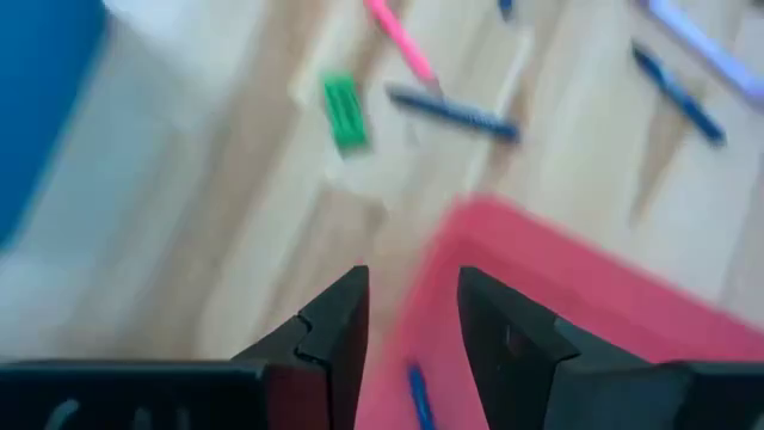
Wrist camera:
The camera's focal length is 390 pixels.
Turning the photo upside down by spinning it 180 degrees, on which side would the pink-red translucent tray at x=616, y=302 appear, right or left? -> Left.
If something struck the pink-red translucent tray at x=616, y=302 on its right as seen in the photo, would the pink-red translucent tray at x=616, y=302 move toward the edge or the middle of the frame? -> The middle.
